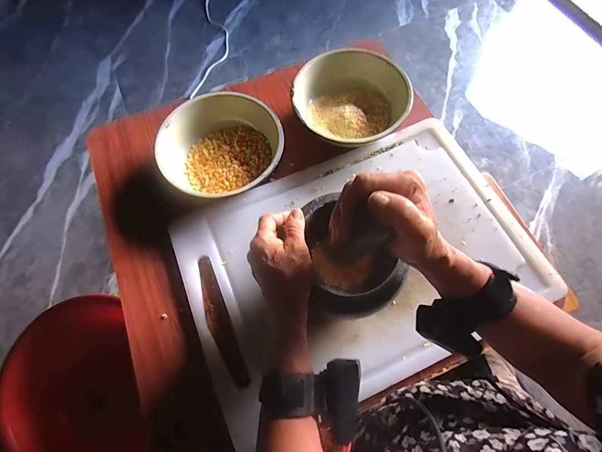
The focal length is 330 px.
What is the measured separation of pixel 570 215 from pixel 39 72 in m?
1.918

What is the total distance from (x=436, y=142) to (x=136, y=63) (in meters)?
1.193

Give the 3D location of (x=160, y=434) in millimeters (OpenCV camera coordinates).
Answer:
(-160, 237, 374)

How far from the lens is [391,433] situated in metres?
0.342

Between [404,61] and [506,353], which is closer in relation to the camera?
[506,353]

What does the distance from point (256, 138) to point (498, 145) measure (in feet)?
3.222

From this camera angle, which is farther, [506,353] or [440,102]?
[440,102]

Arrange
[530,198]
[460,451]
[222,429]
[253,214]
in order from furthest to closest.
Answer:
[530,198], [253,214], [222,429], [460,451]

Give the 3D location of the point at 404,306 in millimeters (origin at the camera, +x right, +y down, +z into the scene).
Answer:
(140, 110, 447)

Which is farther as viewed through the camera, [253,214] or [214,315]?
[253,214]

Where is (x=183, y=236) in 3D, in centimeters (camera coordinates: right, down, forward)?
(-17.4, 1.5, 48.6)

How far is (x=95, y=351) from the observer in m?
0.650

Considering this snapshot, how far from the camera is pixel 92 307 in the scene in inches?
26.16

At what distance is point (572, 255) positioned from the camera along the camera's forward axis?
3.059 feet

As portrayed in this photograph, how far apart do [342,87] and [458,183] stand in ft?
0.883

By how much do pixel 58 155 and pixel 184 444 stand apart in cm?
105.8

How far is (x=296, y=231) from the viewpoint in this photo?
0.359 metres

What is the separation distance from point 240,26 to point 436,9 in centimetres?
85.0

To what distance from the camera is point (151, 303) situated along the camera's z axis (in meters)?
0.454

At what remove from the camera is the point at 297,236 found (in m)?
0.353

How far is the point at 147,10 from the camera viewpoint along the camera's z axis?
1363 mm

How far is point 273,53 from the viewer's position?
1.252 m

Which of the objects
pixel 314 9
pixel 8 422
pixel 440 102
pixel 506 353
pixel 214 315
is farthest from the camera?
pixel 314 9
